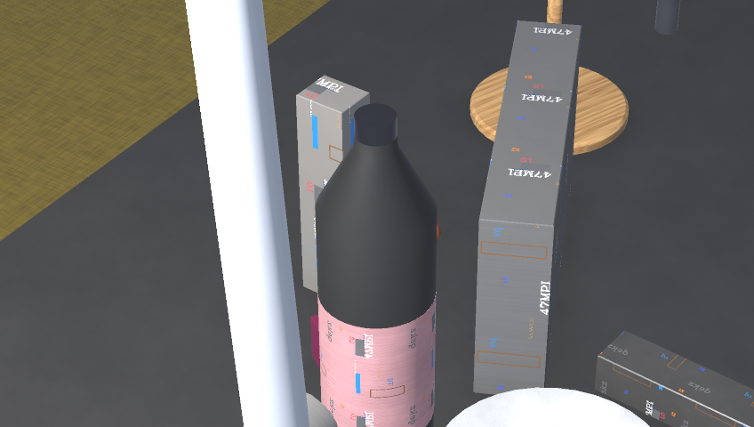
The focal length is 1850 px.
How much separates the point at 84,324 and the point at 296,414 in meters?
0.384

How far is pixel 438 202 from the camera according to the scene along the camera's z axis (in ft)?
5.684

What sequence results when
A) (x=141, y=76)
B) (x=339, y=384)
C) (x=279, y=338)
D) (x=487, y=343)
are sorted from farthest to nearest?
(x=141, y=76) > (x=487, y=343) > (x=339, y=384) > (x=279, y=338)

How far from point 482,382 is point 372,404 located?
0.496ft

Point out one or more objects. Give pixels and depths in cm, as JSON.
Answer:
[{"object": "bottle", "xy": [377, 282], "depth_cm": 131.8}]

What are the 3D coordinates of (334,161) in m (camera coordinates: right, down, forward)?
(-0.035, -0.043, 1.524)

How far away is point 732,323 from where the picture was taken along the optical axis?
1.587m

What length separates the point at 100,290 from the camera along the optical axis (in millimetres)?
1629

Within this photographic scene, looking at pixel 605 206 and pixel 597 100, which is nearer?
pixel 605 206

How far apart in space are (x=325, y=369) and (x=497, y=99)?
532 mm

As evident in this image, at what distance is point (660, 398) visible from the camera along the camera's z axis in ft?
4.844

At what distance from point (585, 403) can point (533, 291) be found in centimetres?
11.0

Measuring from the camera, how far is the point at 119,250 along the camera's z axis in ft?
5.498

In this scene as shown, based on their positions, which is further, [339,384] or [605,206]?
[605,206]

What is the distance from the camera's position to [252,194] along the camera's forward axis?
1.155 meters

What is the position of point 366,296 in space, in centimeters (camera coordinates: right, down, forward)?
(-0.7, 6.0, 132.6)

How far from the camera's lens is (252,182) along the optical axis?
3.775ft

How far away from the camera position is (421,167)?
1.778 metres
